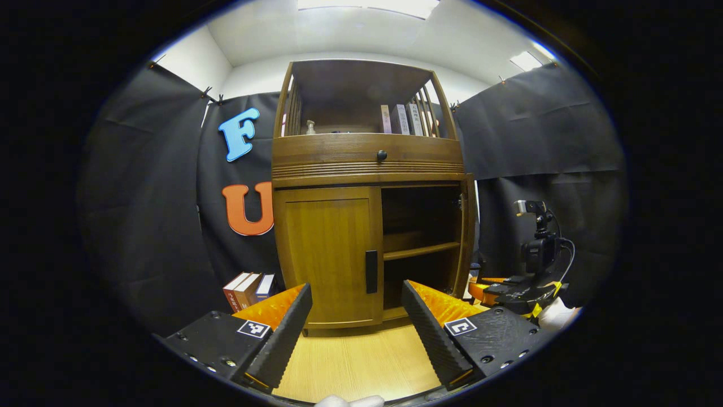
Compared with the shelf at (421,250), is the spot at (421,120) farther from the camera? yes
Compute the norm of the vector from the shoe cabinet at (367,169) to the shelf at (421,250). 0.285 meters
Could you check if the shoe cabinet at (367,169) is closer to the camera than 0.7 meters? yes
Roughly how far is the spot at (446,115) from the spot at (444,253) in the actual scene? 0.561 meters
